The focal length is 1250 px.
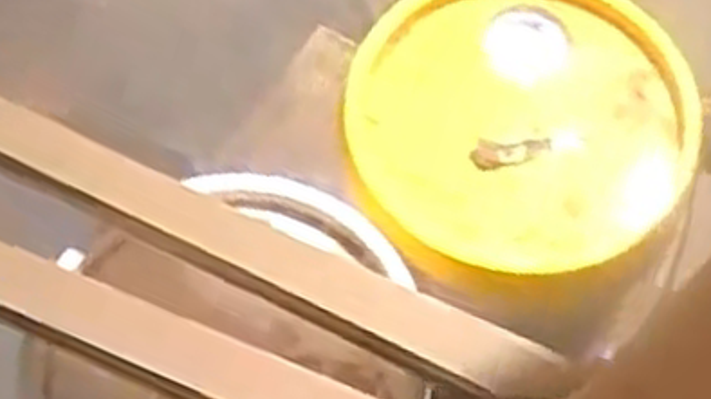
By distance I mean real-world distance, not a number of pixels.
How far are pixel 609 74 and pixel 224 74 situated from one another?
61.1cm

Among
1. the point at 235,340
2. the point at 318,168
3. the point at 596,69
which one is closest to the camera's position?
the point at 235,340

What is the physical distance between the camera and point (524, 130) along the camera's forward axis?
104.8 cm

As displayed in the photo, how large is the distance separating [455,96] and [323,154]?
471 mm

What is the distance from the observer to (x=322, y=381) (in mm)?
941

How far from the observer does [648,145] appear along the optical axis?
1025mm

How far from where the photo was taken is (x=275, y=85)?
1.538 metres

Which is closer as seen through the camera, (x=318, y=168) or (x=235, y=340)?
(x=235, y=340)

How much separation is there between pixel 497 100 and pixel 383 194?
0.433ft

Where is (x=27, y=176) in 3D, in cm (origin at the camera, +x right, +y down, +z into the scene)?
(-24.4, -1.7, 98.3)

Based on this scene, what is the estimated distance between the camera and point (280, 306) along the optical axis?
3.168 ft

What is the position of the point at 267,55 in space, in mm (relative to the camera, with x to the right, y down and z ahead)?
(-104, -174, 1551)

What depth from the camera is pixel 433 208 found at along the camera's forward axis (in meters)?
1.020

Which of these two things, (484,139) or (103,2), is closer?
(484,139)

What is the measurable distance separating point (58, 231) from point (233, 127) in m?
0.540

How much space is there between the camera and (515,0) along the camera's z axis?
3.598 ft

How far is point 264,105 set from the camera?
1.534 m

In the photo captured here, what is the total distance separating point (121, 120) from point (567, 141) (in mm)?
661

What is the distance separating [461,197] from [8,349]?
54.0 centimetres

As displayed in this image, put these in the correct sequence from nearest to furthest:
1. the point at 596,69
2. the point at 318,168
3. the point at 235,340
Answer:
the point at 235,340
the point at 596,69
the point at 318,168

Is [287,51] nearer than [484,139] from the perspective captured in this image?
No

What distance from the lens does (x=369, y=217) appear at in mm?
1009

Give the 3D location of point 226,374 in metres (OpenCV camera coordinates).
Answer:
(-0.098, 0.134, 0.976)
